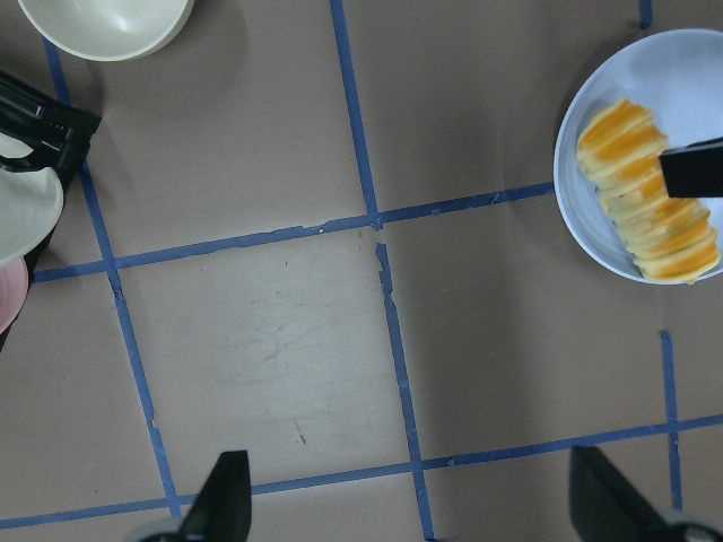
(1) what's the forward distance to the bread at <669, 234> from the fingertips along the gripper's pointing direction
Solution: Something like 0.251 meters.
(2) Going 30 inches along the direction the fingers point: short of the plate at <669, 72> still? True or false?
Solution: False
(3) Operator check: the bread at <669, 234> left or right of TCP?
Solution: Right for the bread at <669, 234>.
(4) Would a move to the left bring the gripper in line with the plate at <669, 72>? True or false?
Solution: False
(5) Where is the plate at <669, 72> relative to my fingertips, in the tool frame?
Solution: Go 0.233 meters to the right, 0.189 meters up and 0.289 meters forward.
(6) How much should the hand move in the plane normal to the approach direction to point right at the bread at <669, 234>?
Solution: The alignment correction needed for the bread at <669, 234> in the gripper's own frame is 0.219 meters to the right and 0.060 meters up.
